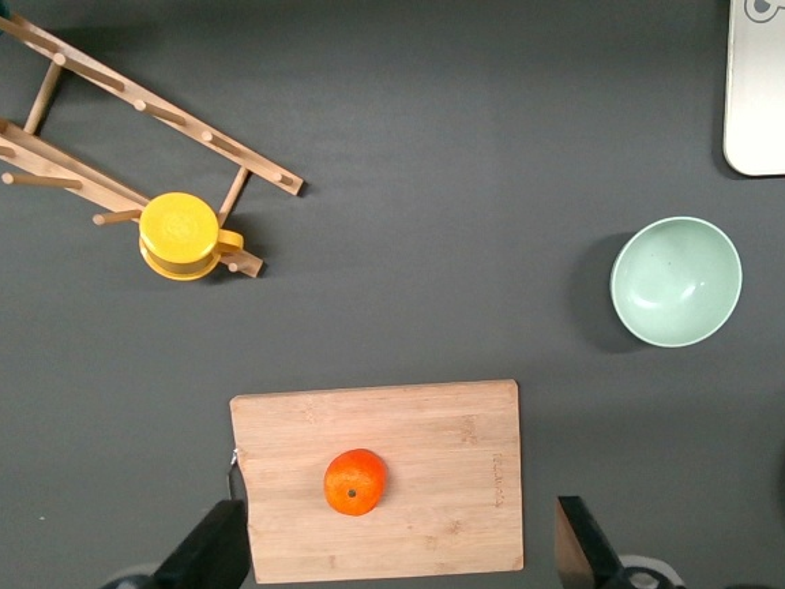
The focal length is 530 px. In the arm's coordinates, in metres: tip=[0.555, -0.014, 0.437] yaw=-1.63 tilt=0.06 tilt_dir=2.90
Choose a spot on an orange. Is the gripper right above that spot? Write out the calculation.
Orange: pixel (356, 476)
Where the gripper would land: (433, 329)
Offset right in the picture ≈ -0.084 m
Offset up in the picture ≈ -0.149 m
Picture right, in the arm's axes = (cos(yaw), sin(yaw)) = (cos(-1.63), sin(-1.63)) = (-0.059, -0.998)
Picture up, in the arm's axes = (-sin(yaw), cos(yaw)) = (0.998, -0.059)
Move = offset right × picture right + offset up × picture up = -0.084 × (-0.059, -0.998) + (-0.149) × (0.998, -0.059) = (-0.144, 0.093) m
Goal = tip + move = (0.555, -0.014) + (-0.144, 0.093) = (0.411, 0.079) m
Distance to move = √((-0.144)² + 0.093²) = 0.171 m
Lined up (within 0.02 m)? 0.171 ≥ 0.02, so no
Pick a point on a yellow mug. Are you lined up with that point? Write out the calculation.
Yellow mug: pixel (183, 242)
Where the gripper would land: (433, 329)
Offset right in the picture ≈ -0.223 m
Offset up in the picture ≈ 0.101 m
Picture right, in the arm's axes = (cos(yaw), sin(yaw)) = (cos(-1.63), sin(-1.63)) = (-0.059, -0.998)
Picture up, in the arm's axes = (-sin(yaw), cos(yaw)) = (0.998, -0.059)
Move = offset right × picture right + offset up × picture up = -0.223 × (-0.059, -0.998) + 0.101 × (0.998, -0.059) = (0.114, 0.217) m
Goal = tip + move = (0.555, -0.014) + (0.114, 0.217) = (0.669, 0.203) m
Distance to move = √(0.114² + 0.217²) = 0.245 m
Lined up (within 0.02 m)? 0.245 ≥ 0.02, so no
